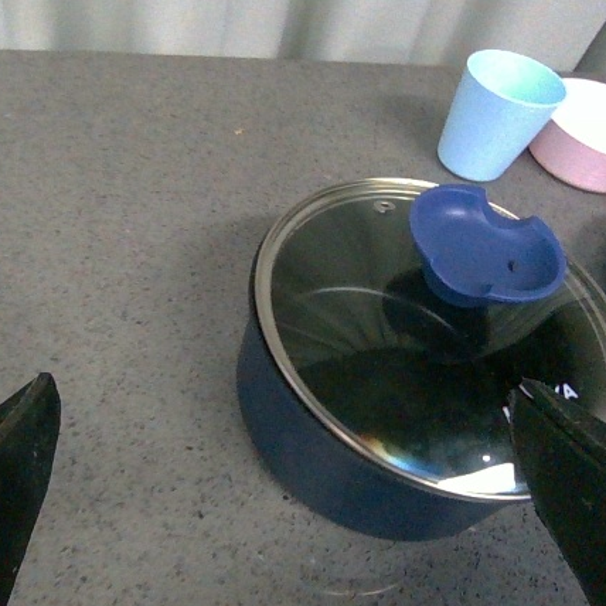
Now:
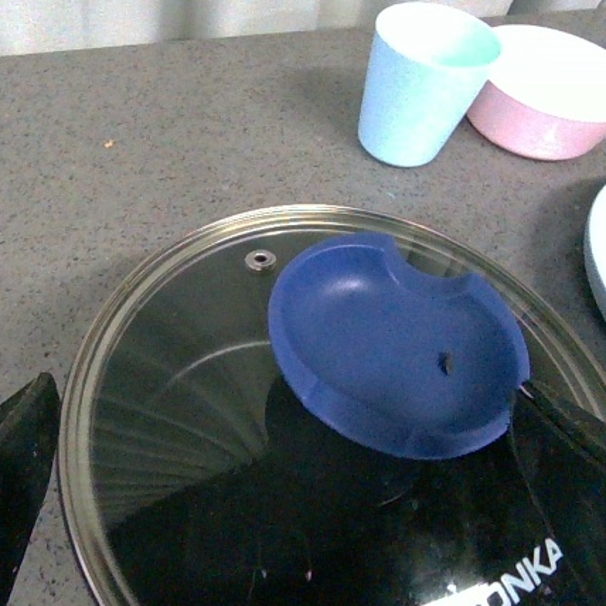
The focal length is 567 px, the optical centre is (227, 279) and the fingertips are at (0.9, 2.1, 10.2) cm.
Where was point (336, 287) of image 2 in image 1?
[448, 213]
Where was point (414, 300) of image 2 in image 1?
[495, 228]
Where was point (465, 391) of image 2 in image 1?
[523, 280]
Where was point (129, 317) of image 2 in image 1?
[288, 234]
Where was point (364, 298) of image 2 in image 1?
[465, 221]
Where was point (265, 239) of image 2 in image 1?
[384, 198]
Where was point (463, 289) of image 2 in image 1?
[529, 225]
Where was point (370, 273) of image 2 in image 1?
[469, 208]
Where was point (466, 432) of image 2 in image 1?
[522, 295]
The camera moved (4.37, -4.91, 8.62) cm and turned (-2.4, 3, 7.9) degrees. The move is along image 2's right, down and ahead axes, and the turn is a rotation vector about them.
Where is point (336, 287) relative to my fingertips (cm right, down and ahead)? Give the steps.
Match in image 1: (448, 213)
Lens distortion: small
Corrected for the turn = (448, 213) rotated by (2.4, -3, -7.9) degrees = (403, 163)
Parallax in y = 163 - 287 = -124 px
Pixels from centre = 163 - 279 = -116 px
Depth = (focal length * move down - pixels from centre * move ahead) / parallax = (567 * (-4.91) - (-116) * 8.62) / (-124) = (-2783.97 - (-999.92)) / (-124) = -1784.05 / (-124) = 14.4 cm
Right of the camera = (x - centre x) * depth / focal length = (336 - 227) * 14.4 / 567 = 2.8 cm
Down from the camera = (y - centre y) * depth / focal length = (287 - 279) * 14.4 / 567 = 0.2 cm
Offset = (right, down, depth) - fingertips = (2.8, 0.2, 14.4) - (0.9, 2.1, 10.2) = (1.9, -1.9, 4.2) cm
Between the fingers? no
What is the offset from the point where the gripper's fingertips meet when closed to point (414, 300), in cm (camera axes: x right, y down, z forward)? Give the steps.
Match in image 1: (495, 228)
Lens distortion: small
Corrected for the turn = (495, 228) rotated by (2.4, -3, -7.9) degrees = (450, 172)
Parallax in y = 172 - 300 = -128 px
Pixels from centre = 172 - 279 = -107 px
Depth = (focal length * move down - pixels from centre * move ahead) / parallax = (567 * (-4.91) - (-107) * 8.62) / (-128) = (-2783.97 - (-922.34)) / (-128) = -1861.63 / (-128) = 14.5 cm
Right of the camera = (x - centre x) * depth / focal length = (414 - 227) * 14.5 / 567 = 4.8 cm
Down from the camera = (y - centre y) * depth / focal length = (300 - 279) * 14.5 / 567 = 0.5 cm
Offset = (right, down, depth) - fingertips = (4.8, 0.5, 14.5) - (0.9, 2.1, 10.2) = (3.9, -1.6, 4.3) cm
Between the fingers? no
